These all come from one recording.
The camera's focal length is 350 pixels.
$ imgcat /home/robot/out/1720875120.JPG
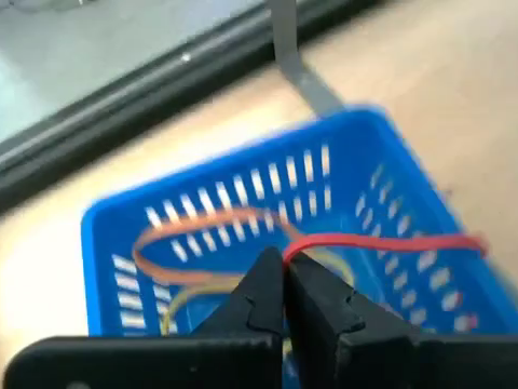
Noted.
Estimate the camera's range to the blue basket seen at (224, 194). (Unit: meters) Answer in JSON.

{"result_m": 0.138}

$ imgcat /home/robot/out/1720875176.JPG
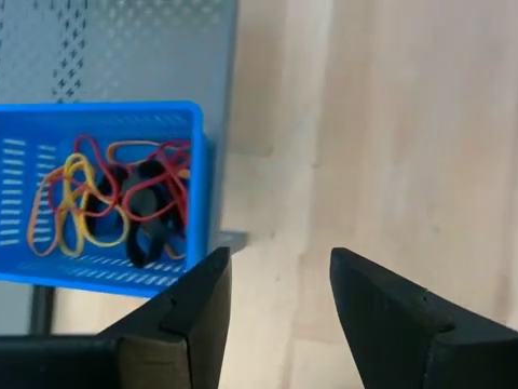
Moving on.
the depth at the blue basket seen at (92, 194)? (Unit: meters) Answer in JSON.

{"result_m": 0.245}

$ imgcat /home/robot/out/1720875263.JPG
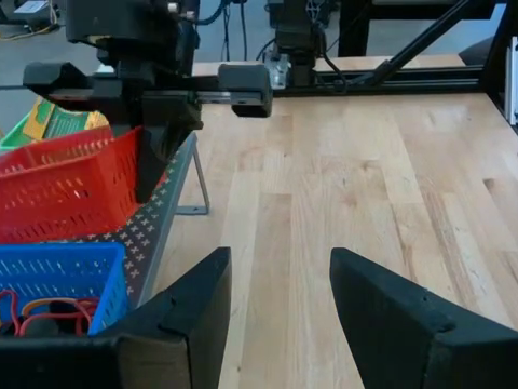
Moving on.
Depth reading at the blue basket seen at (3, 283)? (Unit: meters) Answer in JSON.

{"result_m": 0.252}

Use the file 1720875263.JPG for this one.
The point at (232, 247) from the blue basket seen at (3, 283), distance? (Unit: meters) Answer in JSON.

{"result_m": 0.263}

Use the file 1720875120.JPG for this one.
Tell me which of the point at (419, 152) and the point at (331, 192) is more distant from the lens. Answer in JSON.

{"result": "point at (419, 152)"}

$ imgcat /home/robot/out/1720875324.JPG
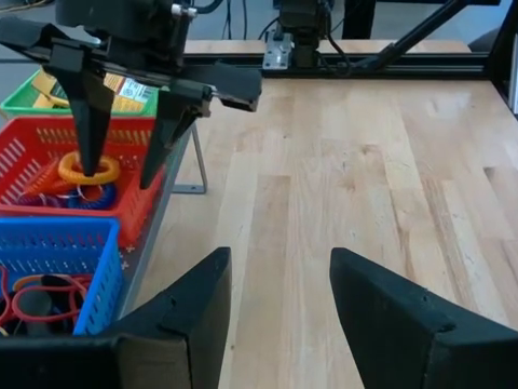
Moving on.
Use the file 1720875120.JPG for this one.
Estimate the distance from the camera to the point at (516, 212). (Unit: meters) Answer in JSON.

{"result_m": 0.159}

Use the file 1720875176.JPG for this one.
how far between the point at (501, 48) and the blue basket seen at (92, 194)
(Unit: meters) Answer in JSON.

{"result_m": 0.395}

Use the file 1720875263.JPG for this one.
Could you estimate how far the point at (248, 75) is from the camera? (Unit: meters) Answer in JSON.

{"result_m": 0.233}

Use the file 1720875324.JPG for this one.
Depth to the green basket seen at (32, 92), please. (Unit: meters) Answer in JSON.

{"result_m": 0.343}

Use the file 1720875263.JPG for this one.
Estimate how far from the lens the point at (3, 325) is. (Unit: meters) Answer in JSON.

{"result_m": 0.237}

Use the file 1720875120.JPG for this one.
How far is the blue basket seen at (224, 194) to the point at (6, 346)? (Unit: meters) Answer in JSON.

{"result_m": 0.130}

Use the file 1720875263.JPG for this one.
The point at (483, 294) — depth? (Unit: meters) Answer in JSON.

{"result_m": 0.395}

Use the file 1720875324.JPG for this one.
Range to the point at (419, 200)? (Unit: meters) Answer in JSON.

{"result_m": 0.484}

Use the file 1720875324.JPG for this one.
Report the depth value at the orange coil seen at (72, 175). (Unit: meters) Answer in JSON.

{"result_m": 0.303}

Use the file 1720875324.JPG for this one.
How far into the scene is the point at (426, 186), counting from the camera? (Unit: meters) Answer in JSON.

{"result_m": 0.501}

